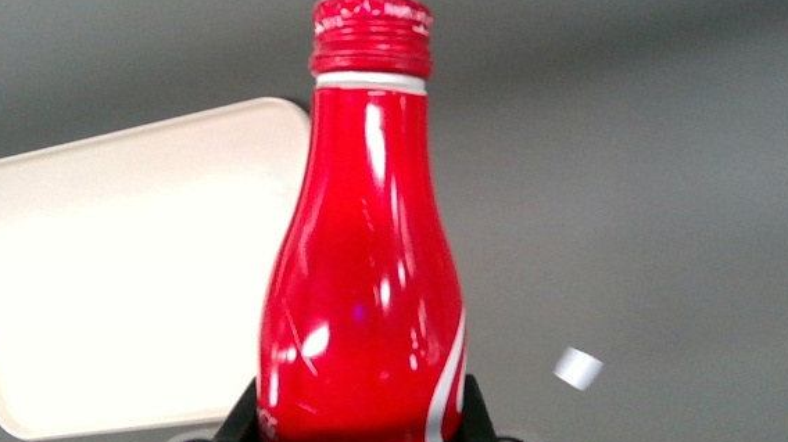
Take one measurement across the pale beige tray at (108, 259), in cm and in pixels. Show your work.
Real size ≈ 26.4 cm
Edges: (111, 134), (179, 423)
Size in pixels = sqrt((179 - 111)^2 + (423 - 134)^2) = 297 px
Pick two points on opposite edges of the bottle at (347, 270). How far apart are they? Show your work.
Real size ≈ 4.2 cm
Edges: (273, 270), (455, 270)
Size in pixels = 455 - 273 = 182 px
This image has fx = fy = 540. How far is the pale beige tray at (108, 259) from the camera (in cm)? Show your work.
Depth = focal length * real size / size in pixels = 540 * 26.4 / 297 = 48.0 cm
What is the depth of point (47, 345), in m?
0.494
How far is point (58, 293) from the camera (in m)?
0.484
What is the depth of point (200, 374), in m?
0.474
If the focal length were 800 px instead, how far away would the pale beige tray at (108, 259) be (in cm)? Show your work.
Depth = focal length * real size / size in pixels = 800 * 26.4 / 297 = 71.1 cm
